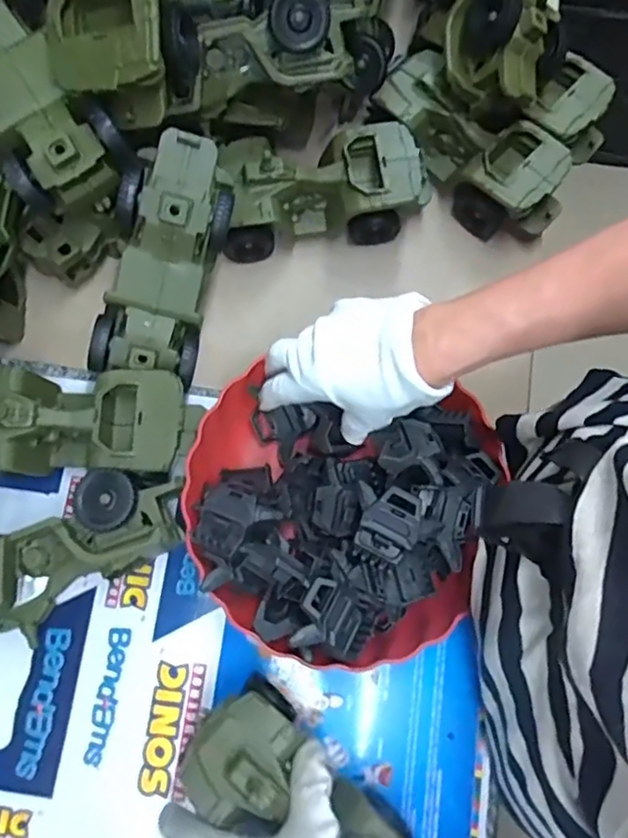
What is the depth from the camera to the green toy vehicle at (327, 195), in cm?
54.2
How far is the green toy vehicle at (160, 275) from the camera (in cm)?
48.3
